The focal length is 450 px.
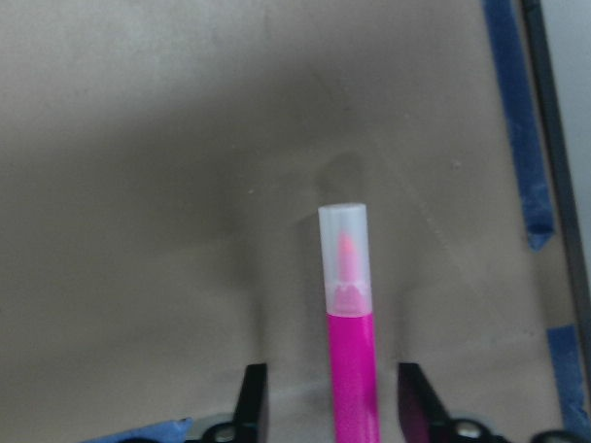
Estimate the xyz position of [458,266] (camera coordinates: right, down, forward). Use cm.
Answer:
(6.3, 1.7, 17.3)

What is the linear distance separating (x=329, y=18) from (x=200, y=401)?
0.153m

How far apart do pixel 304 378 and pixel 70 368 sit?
0.092 meters

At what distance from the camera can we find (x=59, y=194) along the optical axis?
0.167 metres

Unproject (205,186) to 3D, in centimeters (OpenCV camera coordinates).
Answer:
(-3.3, -1.3, 16.7)

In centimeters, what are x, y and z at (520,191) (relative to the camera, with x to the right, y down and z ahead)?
(8.3, -1.1, 16.6)

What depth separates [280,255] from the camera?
0.171 meters

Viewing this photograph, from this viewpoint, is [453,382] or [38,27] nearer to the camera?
[38,27]

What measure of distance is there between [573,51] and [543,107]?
21 mm

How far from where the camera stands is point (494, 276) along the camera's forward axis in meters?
0.173

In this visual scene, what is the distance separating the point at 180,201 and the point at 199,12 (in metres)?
0.067

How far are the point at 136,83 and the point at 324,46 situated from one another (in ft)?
0.224

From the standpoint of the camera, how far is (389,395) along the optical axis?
18.0 cm

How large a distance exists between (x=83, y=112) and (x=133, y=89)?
0.020m

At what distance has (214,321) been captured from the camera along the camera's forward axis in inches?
6.86

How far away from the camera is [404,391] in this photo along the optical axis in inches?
5.69

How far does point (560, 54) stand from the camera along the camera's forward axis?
156 millimetres

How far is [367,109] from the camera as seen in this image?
0.539ft

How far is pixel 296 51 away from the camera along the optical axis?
161 millimetres
